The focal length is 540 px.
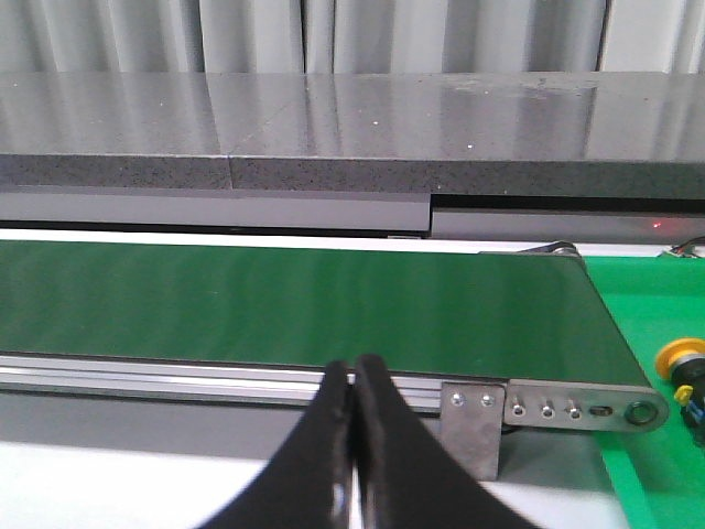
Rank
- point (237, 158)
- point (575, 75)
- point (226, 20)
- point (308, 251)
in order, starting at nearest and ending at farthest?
point (308, 251) → point (237, 158) → point (575, 75) → point (226, 20)

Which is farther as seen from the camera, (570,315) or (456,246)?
(456,246)

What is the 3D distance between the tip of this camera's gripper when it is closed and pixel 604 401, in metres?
0.21

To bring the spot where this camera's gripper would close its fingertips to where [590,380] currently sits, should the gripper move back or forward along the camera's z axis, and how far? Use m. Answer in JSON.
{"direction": "forward", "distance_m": 0.168}

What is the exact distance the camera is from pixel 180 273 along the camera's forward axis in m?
0.41

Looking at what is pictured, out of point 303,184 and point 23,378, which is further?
point 303,184

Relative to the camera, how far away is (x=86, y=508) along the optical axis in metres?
0.30

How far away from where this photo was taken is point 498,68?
1130 millimetres

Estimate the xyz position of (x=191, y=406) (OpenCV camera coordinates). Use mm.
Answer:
(-114, 105, 373)

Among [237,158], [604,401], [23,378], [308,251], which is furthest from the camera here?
[237,158]

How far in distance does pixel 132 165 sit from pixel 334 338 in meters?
0.40

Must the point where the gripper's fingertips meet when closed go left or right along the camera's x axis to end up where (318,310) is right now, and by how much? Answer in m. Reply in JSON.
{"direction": "left", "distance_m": 0.026}

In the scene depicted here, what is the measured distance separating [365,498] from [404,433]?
0.02 m

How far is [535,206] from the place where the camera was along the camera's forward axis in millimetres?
600

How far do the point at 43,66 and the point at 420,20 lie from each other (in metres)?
0.86

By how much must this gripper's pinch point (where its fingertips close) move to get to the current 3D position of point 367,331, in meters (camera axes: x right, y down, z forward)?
(0.006, 0.017, 0.218)

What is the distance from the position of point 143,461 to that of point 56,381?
0.233ft

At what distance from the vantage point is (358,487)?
0.331 ft

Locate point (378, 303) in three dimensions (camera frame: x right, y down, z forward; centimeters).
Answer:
(1.5, 3.4, 36.2)

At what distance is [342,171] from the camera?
58.5 centimetres

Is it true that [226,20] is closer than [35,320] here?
No

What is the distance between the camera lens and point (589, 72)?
43.04 inches

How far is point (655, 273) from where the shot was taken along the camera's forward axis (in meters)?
0.48

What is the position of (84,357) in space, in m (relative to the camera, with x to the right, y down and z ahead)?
(-0.162, 0.062, 0.323)

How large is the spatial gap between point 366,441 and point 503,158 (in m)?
0.52

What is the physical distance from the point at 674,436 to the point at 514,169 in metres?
0.30

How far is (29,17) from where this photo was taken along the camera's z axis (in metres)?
1.20
